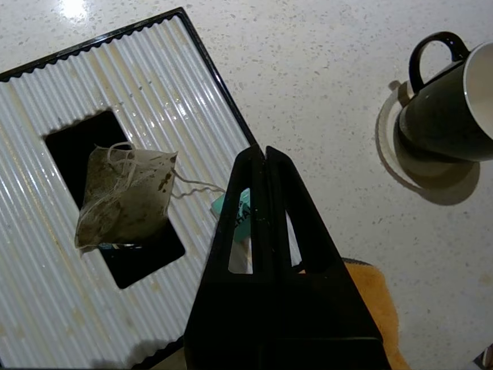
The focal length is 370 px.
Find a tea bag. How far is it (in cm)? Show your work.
Position in the image: (125, 196)
Endpoints: (118, 245), (135, 148)
Size in the image = √((135 - 118)² + (245 - 148)²) = 98 px
Physical size ≈ 3.9 cm
Distance from the camera = focal length × physical size / size in the image = 370 × 3.9 / 98 = 14.7 cm
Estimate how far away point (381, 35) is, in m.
0.374
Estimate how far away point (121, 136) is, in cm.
15.6
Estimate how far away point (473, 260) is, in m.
0.357
